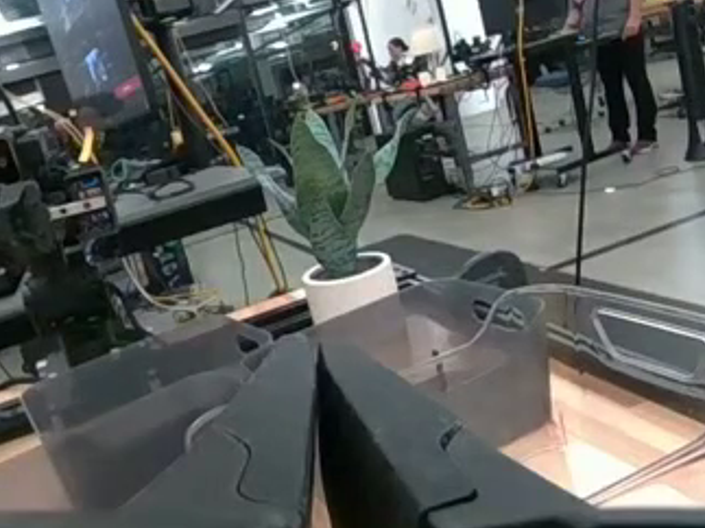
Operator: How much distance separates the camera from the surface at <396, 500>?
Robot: Roughly 0.07m
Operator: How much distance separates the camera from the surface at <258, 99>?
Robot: Roughly 5.08m
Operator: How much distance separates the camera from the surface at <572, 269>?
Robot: Roughly 3.12m
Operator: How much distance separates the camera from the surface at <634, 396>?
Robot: Roughly 0.53m
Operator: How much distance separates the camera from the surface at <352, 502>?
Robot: Roughly 0.09m
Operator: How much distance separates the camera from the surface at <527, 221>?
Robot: Roughly 4.07m
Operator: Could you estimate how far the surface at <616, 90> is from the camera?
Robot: Roughly 4.74m
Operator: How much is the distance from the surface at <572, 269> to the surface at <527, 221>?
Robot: Roughly 0.98m
